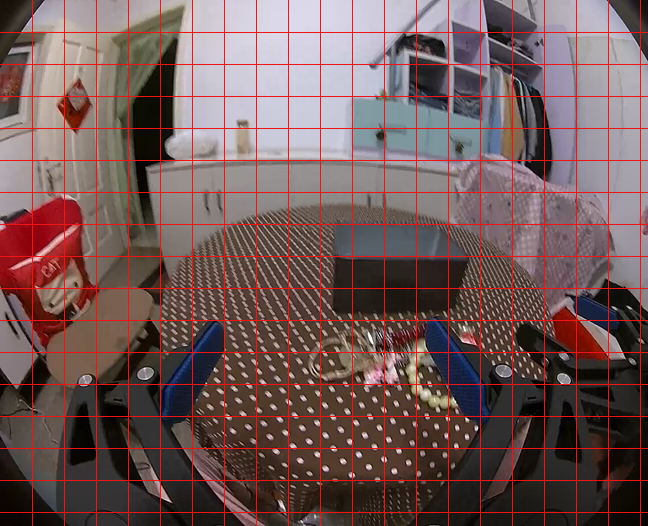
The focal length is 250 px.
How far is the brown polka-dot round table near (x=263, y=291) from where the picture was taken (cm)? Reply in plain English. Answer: It's about 28.2 centimeters away.
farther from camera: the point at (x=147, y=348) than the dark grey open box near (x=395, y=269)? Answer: Yes
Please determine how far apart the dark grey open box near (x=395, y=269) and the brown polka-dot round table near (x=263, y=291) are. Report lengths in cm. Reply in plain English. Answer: I'd say 15.0 centimeters.
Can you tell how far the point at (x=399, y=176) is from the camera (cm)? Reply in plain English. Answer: I'd say 104.7 centimeters.
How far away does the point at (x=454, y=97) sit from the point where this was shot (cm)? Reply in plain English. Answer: The depth is 99.4 centimeters.
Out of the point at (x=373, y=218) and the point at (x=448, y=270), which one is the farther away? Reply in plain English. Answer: The point at (x=373, y=218) is the farther one.
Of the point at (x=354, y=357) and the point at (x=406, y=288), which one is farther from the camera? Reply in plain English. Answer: The point at (x=406, y=288) is farther.
